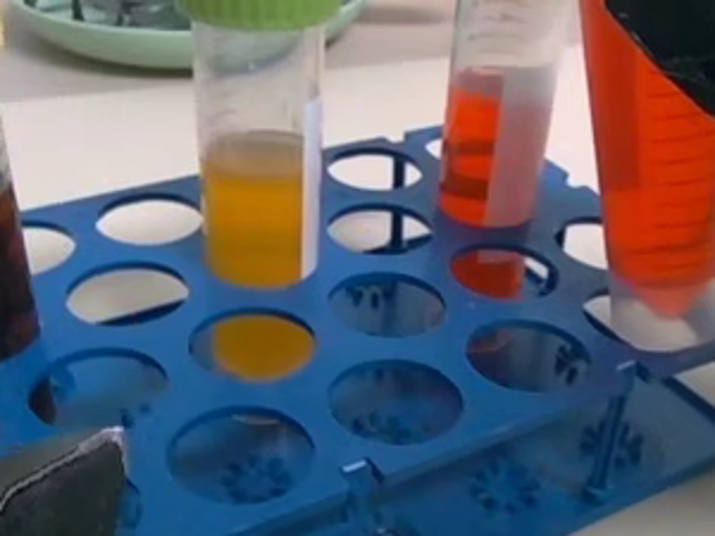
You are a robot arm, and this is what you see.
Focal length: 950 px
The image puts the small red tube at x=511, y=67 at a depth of 239 mm.
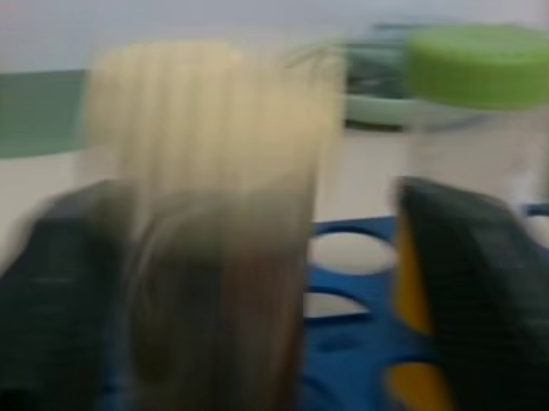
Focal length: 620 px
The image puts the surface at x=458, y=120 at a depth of 139 mm.
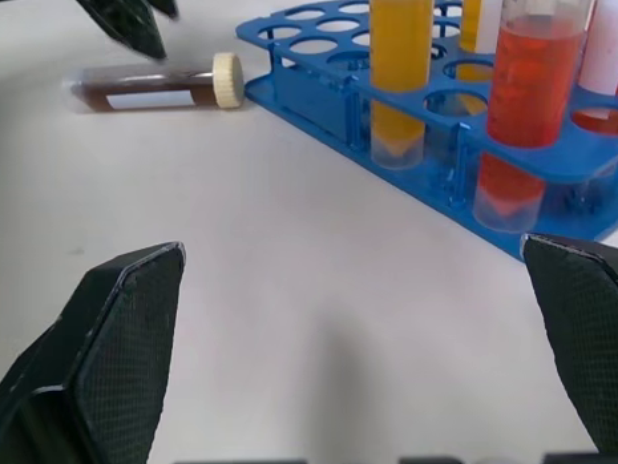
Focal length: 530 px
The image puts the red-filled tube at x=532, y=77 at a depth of 183 mm.
